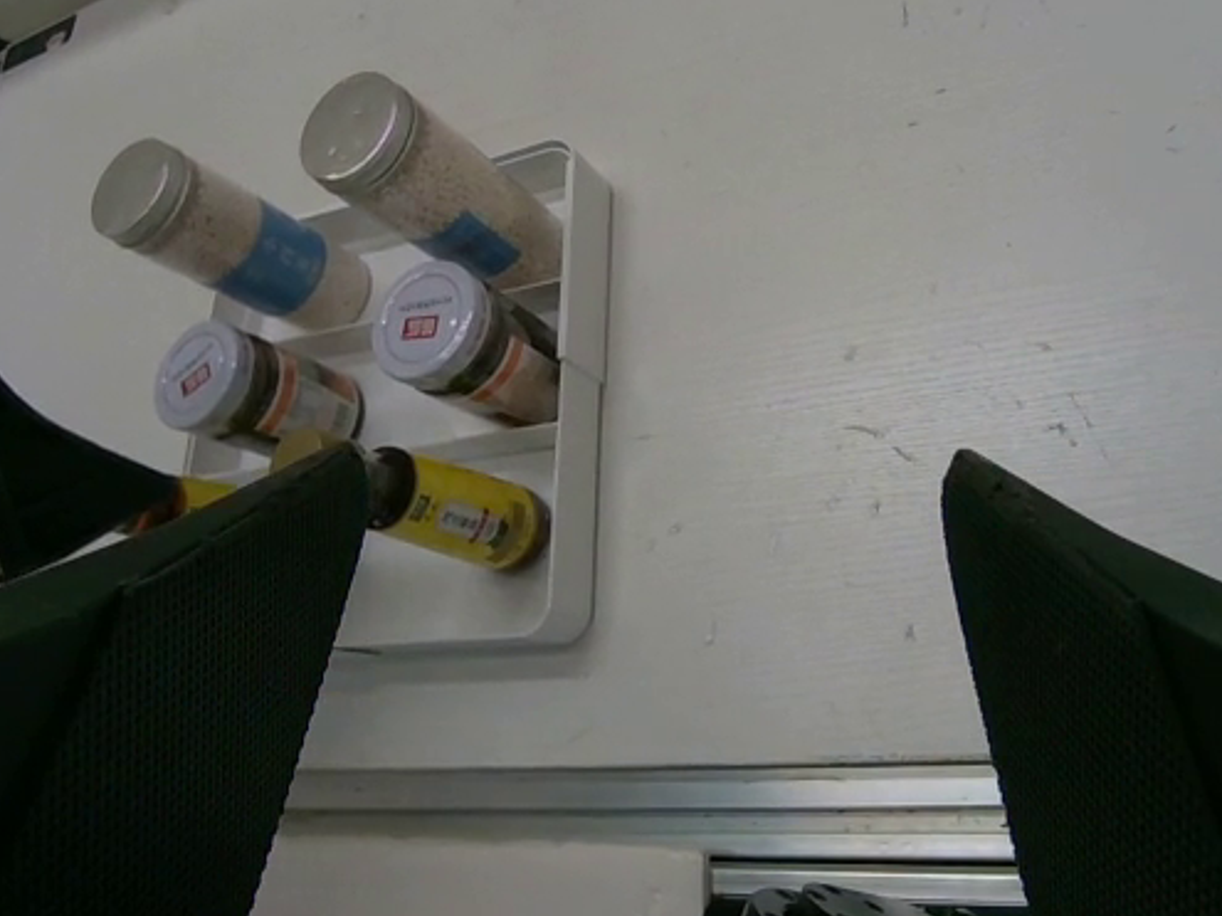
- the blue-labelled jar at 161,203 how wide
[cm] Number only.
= 5.6
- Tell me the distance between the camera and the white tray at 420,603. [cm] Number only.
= 51.7
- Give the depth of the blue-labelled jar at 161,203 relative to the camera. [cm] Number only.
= 48.3
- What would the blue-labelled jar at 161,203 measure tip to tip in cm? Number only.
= 15.5
